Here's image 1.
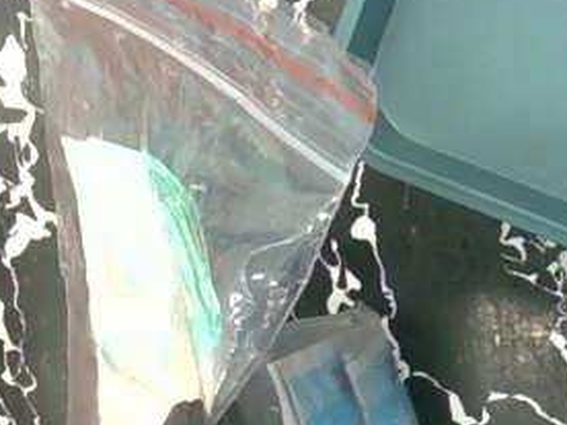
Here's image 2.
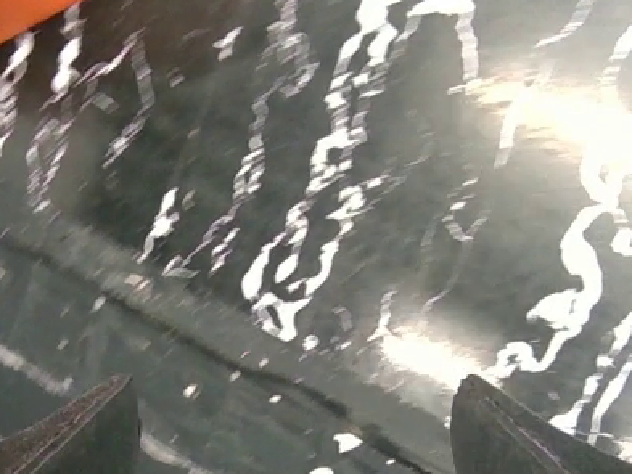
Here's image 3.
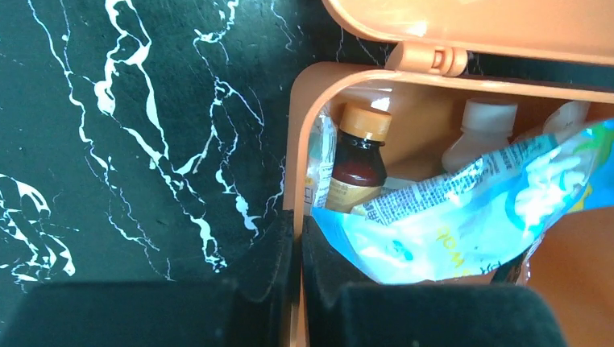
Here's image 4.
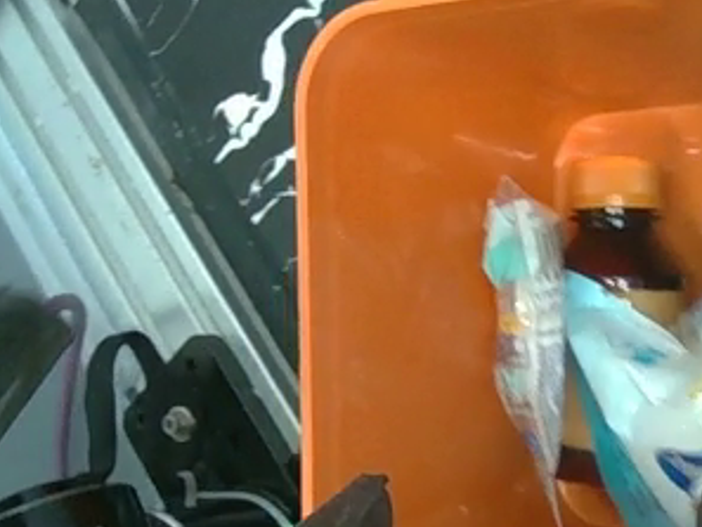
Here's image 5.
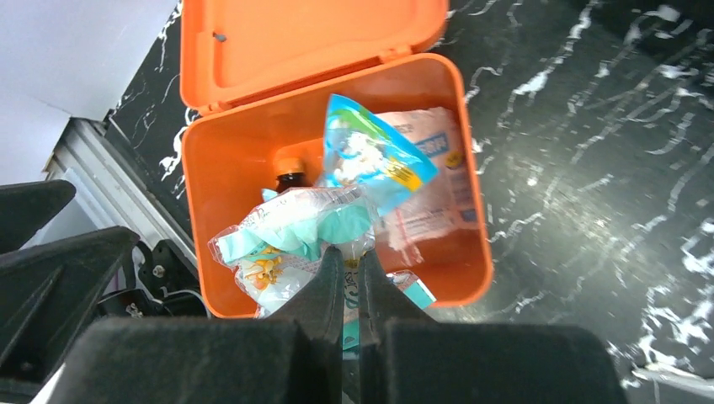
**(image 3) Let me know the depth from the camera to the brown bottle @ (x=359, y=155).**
18.1cm

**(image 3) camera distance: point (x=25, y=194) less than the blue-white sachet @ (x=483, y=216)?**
no

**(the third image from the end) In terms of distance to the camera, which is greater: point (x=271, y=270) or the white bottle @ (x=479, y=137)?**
the white bottle @ (x=479, y=137)

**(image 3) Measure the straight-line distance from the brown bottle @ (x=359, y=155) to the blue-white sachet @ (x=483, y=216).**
6.6cm

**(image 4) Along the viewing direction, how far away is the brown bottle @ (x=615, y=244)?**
30.4cm

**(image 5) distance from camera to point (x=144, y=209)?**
47.4cm

